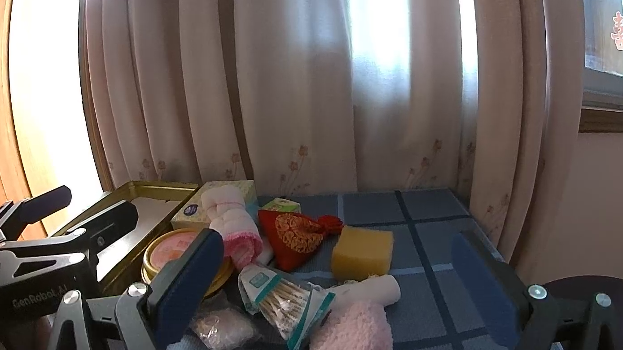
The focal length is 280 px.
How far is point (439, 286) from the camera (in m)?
0.267
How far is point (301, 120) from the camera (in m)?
0.452
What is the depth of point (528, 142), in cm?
31.3
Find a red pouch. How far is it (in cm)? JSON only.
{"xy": [294, 236], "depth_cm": 31.3}
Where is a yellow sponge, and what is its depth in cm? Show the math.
Location: (361, 253)
Endpoints: (332, 252), (391, 259)
Size in pixels = √((391 − 332)² + (259 − 252)²) = 59 px
Real size ≈ 6.4 cm
Distance = focal length × real size ÷ size in pixels = 280 × 6.4 ÷ 59 = 30.4 cm
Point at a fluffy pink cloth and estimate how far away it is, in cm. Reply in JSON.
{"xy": [351, 348], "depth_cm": 16.5}
